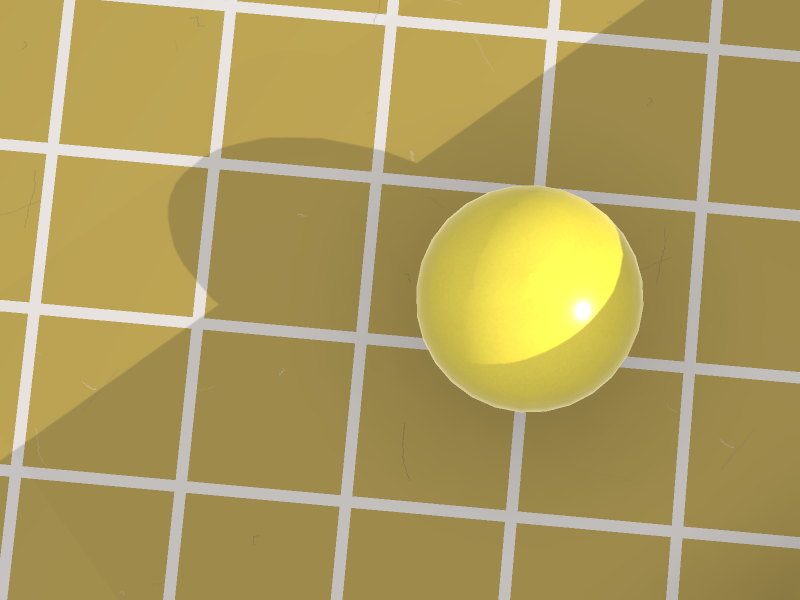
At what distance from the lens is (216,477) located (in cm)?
76.5

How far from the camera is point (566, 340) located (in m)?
0.72

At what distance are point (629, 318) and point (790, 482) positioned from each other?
0.231ft

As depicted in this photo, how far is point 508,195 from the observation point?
73.2cm

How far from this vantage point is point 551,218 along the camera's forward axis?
0.72 metres

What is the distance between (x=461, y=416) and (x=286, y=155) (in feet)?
0.27

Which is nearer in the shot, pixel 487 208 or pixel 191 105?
pixel 487 208

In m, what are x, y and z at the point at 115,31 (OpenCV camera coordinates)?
(-0.075, -0.071, 0.785)

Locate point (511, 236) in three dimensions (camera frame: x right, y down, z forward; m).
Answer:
(0.027, -0.015, 0.720)

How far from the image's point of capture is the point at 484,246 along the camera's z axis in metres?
0.72

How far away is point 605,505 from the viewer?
0.76 meters

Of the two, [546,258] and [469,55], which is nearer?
[546,258]

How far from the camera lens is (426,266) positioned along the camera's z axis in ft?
2.41

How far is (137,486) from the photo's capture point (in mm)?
765

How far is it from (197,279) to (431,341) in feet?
0.24

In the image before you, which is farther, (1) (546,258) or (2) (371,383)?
(2) (371,383)
